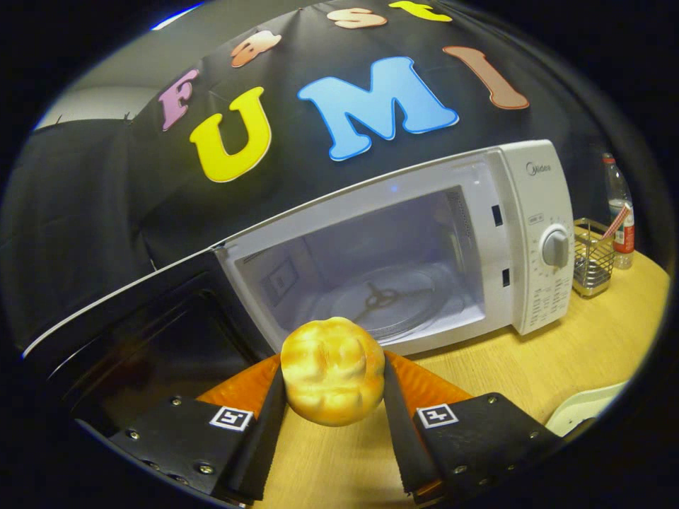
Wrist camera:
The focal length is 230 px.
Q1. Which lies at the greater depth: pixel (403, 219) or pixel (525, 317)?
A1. pixel (403, 219)

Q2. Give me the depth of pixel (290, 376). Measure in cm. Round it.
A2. 11

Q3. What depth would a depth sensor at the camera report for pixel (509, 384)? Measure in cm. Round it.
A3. 15

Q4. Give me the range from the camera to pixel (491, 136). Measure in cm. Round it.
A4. 38

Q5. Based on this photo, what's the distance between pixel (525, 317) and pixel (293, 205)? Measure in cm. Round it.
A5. 56

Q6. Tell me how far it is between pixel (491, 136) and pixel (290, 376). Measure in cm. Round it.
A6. 62

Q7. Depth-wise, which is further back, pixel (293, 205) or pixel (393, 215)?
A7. pixel (293, 205)

